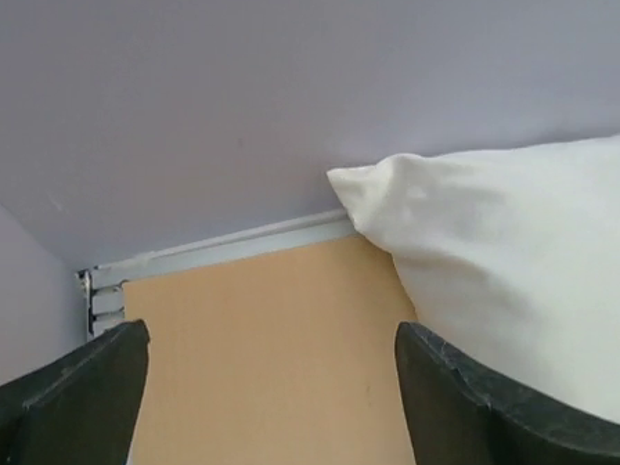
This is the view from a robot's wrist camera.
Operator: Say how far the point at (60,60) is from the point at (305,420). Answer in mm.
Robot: 341
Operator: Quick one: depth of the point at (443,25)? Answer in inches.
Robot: 15.7
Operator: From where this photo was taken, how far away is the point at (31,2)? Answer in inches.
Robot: 12.5
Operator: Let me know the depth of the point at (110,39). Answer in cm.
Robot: 35.0
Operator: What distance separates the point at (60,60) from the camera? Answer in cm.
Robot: 35.5
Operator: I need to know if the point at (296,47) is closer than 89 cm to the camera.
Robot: yes
